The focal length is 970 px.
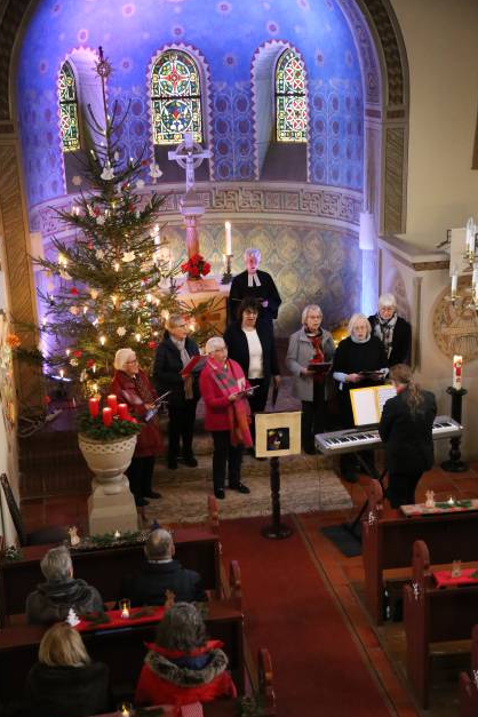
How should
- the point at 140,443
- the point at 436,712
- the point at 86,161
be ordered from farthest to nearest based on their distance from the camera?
the point at 86,161, the point at 140,443, the point at 436,712

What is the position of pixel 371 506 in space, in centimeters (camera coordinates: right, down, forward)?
(97, 108, 713)

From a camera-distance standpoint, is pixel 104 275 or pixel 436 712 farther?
pixel 104 275

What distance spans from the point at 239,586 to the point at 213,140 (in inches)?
358

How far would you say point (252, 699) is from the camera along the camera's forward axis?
4456 mm

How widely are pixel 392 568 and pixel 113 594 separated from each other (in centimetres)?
211

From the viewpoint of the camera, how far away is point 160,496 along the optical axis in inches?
364

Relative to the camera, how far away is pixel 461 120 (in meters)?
10.4

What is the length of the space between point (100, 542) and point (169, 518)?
2409 mm

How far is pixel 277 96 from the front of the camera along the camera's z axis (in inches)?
528

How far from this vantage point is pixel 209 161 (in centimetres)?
1363

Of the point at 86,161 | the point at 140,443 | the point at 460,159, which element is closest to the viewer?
the point at 140,443

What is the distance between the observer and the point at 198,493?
30.6ft

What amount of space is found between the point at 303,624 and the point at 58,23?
26.0 feet

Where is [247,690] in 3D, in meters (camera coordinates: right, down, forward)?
(0.06, 2.15, 6.30)

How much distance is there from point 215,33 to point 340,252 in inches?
133

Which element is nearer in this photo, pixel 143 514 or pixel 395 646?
pixel 395 646

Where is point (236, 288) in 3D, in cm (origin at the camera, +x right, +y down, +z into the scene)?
(-3, -74, 1023)

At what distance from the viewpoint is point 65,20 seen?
38.6 ft

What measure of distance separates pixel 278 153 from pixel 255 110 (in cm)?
67

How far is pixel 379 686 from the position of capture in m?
6.46

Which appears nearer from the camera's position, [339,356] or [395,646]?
[395,646]

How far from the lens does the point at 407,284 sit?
33.1 ft
